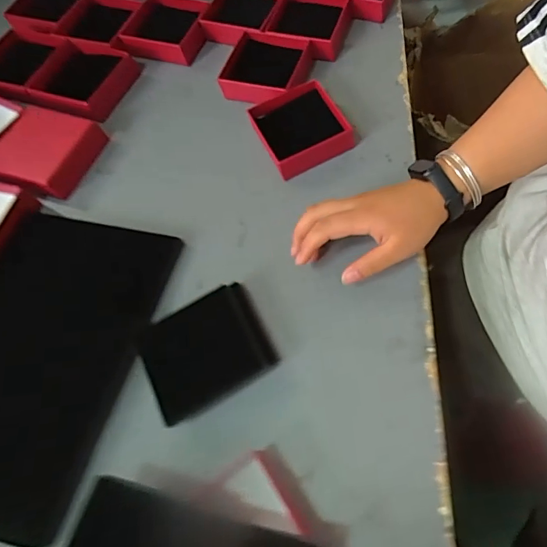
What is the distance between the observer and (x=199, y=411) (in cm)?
40.2

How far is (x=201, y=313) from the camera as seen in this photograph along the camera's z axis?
422 mm

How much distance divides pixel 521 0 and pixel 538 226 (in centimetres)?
62.1

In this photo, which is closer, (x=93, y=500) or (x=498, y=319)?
(x=93, y=500)

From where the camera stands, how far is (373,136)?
0.48m

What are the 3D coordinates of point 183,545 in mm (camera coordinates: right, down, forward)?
(-53, 176, 360)

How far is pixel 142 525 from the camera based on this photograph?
36.5cm

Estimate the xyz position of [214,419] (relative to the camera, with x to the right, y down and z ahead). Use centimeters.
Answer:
(-4.0, 11.0, 40.2)

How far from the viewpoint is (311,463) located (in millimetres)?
385

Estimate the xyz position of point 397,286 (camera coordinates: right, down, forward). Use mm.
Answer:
(118, 10, 416)

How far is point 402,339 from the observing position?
0.40 meters

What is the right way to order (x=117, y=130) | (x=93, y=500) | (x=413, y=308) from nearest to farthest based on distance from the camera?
(x=93, y=500) < (x=413, y=308) < (x=117, y=130)

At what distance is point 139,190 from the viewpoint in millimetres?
521

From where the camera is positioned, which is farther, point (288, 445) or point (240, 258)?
point (240, 258)

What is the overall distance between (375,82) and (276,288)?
285 millimetres

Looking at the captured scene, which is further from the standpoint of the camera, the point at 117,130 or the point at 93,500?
the point at 117,130

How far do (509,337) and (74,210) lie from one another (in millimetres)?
473

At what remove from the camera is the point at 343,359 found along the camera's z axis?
40.4 cm

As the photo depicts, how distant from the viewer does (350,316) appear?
415 millimetres

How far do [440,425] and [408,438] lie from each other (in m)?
0.03

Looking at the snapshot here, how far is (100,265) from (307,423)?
24.6 cm

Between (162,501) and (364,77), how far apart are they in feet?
1.53

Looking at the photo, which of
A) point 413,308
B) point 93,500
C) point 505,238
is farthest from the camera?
point 505,238
